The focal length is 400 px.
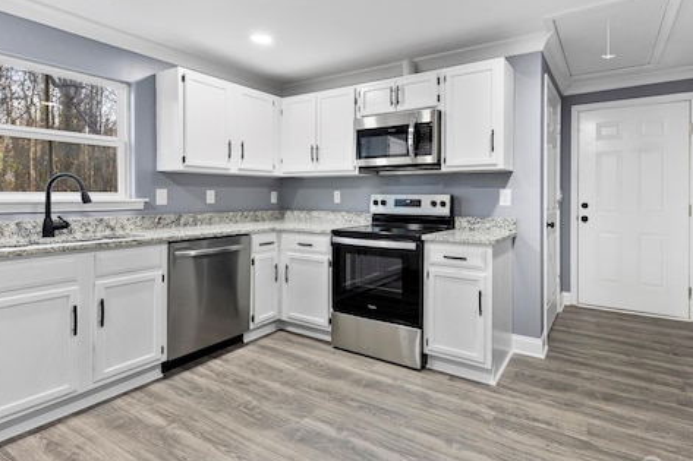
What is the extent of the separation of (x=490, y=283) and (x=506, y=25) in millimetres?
1775

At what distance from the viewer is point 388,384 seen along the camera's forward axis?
2.60 metres

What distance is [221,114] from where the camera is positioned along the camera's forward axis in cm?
337

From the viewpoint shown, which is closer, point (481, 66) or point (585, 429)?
point (585, 429)

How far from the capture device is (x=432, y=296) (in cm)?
268

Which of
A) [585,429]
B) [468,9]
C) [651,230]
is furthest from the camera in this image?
[651,230]

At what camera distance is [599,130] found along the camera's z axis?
12.2ft

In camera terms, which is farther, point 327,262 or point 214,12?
point 327,262

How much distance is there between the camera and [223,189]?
3809 mm

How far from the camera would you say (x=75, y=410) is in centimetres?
244

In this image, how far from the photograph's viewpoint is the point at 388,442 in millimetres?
2003

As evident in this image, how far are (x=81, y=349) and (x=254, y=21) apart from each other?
226 centimetres

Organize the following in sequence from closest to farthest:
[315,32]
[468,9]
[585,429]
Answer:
[585,429]
[468,9]
[315,32]

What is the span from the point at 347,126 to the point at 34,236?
228 centimetres

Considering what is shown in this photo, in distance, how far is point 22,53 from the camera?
2592 mm

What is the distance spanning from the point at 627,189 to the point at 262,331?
3.71 m

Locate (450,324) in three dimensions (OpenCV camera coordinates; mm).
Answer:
(704, 617, 2622)

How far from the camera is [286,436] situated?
210 cm

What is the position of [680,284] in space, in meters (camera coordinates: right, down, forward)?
(3.17, 0.52, 3.48)

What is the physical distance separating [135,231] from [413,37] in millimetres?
2539

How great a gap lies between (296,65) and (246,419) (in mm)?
2858

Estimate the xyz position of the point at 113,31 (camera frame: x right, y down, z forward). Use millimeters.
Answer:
(-1638, -1428, 2910)

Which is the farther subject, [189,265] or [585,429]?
[189,265]
